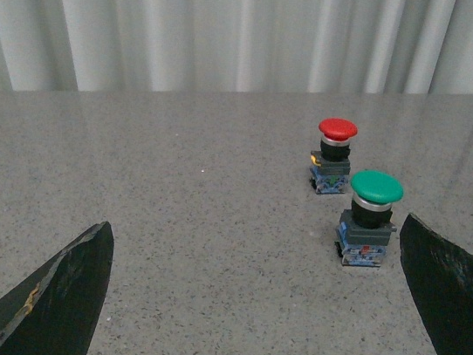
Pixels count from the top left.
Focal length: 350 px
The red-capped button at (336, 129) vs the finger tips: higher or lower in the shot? Higher.
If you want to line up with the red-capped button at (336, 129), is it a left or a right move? right
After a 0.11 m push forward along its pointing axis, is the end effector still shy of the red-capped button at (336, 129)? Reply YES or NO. YES.
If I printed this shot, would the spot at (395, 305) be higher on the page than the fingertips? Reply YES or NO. NO.
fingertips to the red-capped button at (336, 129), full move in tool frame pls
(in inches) right: 4.2 / down: 3.1 / forward: 9.2
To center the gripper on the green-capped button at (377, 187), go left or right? right
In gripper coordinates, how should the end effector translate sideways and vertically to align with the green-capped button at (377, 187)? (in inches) right: 4.4 / down: 3.2
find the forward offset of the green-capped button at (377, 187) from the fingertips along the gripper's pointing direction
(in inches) 5.4
